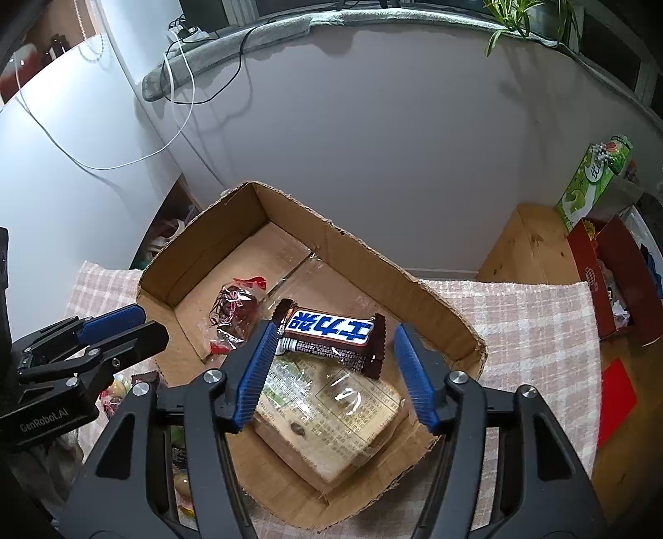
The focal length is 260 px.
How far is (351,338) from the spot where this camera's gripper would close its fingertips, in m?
0.02

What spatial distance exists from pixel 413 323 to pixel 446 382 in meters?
0.12

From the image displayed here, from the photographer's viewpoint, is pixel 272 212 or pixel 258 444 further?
pixel 272 212

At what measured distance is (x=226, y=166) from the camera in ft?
1.99

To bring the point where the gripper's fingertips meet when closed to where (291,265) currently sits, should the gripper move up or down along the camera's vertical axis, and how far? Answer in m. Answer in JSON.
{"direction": "up", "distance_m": 0.033}

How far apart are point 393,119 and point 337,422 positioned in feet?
1.68

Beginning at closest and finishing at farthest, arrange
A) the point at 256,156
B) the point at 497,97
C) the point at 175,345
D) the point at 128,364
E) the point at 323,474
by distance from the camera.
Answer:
the point at 128,364 → the point at 323,474 → the point at 175,345 → the point at 497,97 → the point at 256,156

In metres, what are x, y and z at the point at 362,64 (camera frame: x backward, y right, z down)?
(-0.358, 0.054, -0.356)

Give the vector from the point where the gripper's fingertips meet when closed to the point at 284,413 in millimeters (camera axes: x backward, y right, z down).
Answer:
(-20, -34, 67)

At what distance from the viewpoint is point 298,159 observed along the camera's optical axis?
0.57 m

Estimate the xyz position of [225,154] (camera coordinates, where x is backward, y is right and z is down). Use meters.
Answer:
(-0.576, -0.278, -0.276)

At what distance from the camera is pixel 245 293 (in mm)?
201

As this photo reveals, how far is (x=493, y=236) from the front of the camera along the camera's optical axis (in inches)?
27.67

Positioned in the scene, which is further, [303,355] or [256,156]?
[256,156]

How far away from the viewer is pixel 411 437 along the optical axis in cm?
13.4

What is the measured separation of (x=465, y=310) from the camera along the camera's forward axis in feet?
0.67

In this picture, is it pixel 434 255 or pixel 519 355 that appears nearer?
pixel 519 355

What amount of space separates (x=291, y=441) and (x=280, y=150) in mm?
574

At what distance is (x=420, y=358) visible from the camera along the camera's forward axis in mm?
87

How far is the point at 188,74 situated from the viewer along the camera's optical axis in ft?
1.19

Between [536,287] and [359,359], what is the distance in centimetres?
20.4

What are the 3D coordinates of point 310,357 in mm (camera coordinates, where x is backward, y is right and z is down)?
(-160, -15, 63)

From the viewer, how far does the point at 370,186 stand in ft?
2.04

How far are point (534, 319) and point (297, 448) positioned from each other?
0.23 metres

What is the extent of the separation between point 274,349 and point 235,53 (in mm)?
519

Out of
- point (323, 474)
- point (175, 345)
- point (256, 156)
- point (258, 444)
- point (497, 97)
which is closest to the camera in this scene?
point (323, 474)

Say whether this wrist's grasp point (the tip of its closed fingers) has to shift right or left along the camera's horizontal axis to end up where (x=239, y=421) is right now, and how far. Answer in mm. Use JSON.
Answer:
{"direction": "left", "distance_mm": 29}
